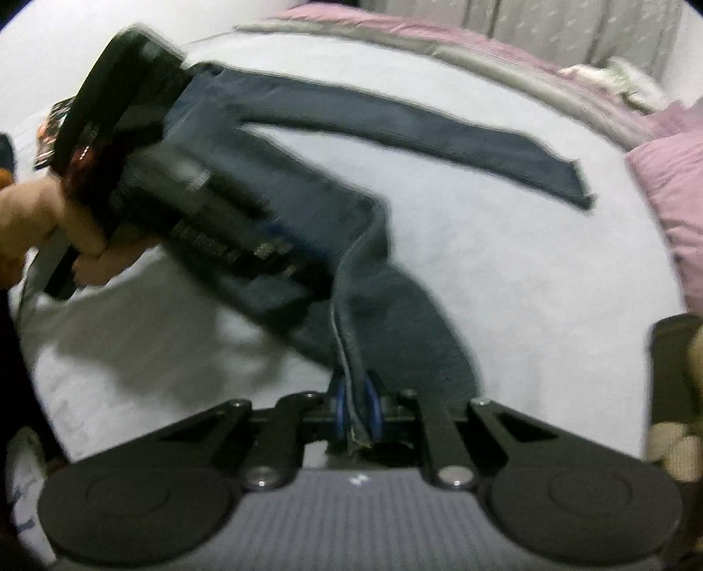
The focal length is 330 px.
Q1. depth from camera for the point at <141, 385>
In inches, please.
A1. 7.3 in

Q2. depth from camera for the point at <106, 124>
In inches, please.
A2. 4.0 in

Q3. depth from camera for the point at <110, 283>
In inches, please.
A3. 8.9 in

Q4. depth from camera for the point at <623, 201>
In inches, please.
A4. 16.9 in

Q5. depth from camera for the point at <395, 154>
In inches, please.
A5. 15.0 in

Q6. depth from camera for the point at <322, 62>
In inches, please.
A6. 26.0 in

